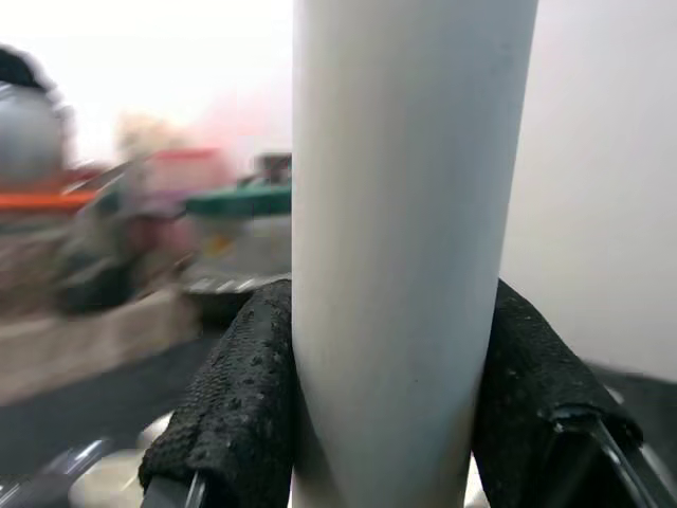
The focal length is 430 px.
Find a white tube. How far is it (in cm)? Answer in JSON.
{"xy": [409, 87], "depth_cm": 5.6}
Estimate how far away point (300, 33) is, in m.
0.061
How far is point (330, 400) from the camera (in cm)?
6.7
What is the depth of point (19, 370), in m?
0.842
